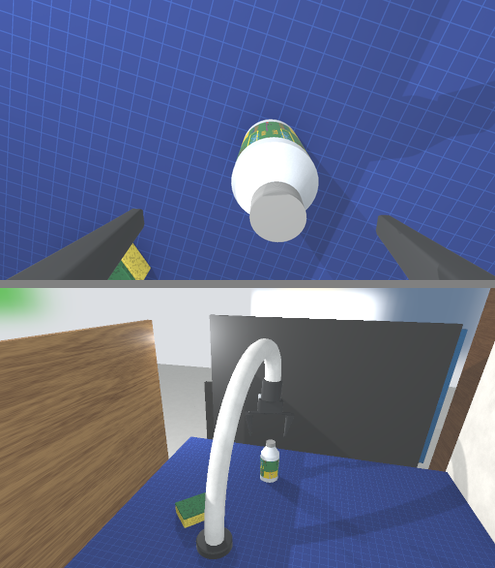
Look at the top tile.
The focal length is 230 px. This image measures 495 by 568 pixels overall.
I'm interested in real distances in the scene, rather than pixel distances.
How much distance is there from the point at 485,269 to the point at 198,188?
1.167 ft

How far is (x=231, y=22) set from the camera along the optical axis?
0.734ft

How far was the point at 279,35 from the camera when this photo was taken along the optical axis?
8.80 inches

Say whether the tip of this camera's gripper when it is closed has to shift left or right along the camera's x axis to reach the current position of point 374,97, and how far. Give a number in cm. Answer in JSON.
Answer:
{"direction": "right", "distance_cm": 12.4}

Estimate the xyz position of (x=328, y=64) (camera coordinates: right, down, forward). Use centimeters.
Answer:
(8.1, -7.5, 22.7)

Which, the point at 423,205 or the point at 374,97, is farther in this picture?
the point at 423,205

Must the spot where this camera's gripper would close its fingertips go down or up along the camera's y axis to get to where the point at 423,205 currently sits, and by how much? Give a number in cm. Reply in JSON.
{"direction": "down", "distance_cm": 3.8}

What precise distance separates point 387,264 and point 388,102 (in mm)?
198

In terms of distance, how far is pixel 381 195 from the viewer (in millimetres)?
258

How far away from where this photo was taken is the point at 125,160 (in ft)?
0.883

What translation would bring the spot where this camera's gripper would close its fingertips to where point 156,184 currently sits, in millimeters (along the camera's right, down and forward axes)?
(-115, 17, 171)

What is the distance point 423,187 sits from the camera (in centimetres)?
25.2

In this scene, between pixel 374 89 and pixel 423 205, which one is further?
pixel 423 205

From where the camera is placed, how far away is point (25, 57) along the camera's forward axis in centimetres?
24.7

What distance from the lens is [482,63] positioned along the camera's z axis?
217 mm

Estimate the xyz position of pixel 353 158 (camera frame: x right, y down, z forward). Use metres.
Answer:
(0.116, 0.020, 0.249)

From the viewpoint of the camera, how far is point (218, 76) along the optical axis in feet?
0.779

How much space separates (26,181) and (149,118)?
0.186m

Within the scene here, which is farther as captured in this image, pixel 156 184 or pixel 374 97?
pixel 156 184

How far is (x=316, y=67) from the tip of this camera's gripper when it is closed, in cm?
17.9

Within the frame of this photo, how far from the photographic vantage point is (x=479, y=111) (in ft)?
0.749

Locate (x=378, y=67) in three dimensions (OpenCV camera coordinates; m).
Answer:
(0.129, -0.071, 0.225)

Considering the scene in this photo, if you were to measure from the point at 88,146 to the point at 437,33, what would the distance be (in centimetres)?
38.4

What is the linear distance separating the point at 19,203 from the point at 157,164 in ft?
0.652

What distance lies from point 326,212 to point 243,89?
0.171 metres
